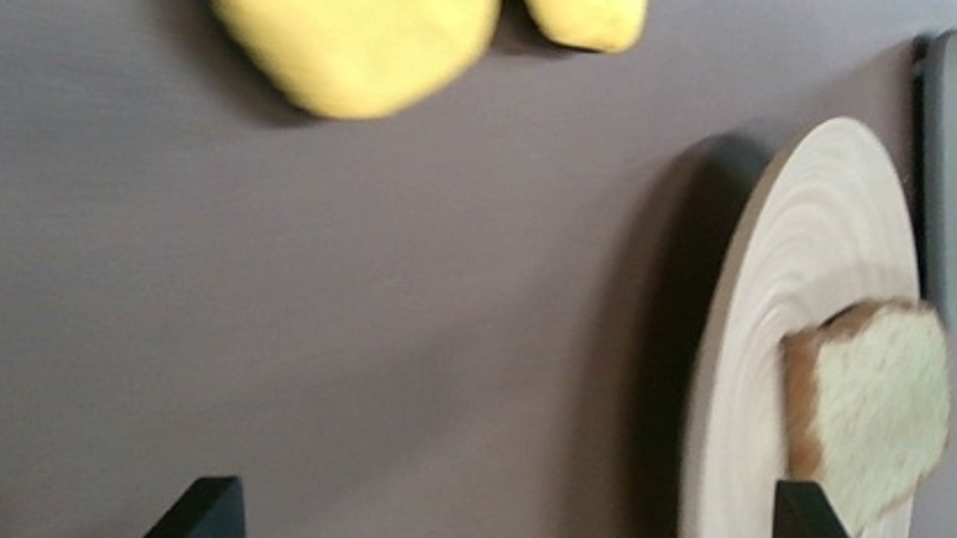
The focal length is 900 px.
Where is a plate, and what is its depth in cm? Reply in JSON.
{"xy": [822, 241], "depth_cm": 42.2}
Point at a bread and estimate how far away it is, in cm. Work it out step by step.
Position in the image: (868, 405)
Endpoints: (862, 304), (873, 523)
Apparent span = √((873 − 862)² + (523 − 304)²) = 219 px
Physical span ≈ 10.7 cm
Depth = focal length × physical span ÷ apparent span = 900 × 10.7 ÷ 219 = 44.0 cm
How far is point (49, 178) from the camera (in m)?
0.161
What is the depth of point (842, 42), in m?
0.550
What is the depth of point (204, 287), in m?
0.187
